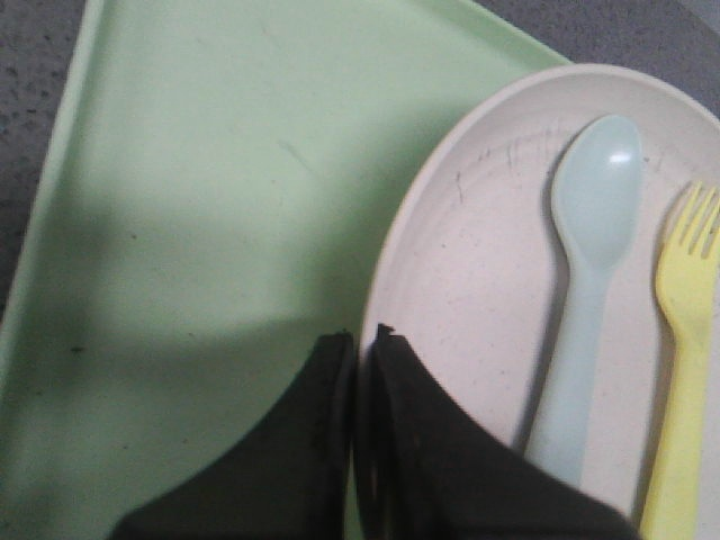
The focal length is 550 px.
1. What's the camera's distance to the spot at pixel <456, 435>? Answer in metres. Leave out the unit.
0.078
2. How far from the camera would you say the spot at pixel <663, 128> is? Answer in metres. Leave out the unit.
0.193
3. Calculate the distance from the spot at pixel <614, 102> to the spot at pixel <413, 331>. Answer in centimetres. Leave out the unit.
10.2
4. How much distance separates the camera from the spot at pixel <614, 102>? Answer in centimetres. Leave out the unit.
18.2
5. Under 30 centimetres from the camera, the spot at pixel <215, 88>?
yes
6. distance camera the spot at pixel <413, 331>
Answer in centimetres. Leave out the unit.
15.4
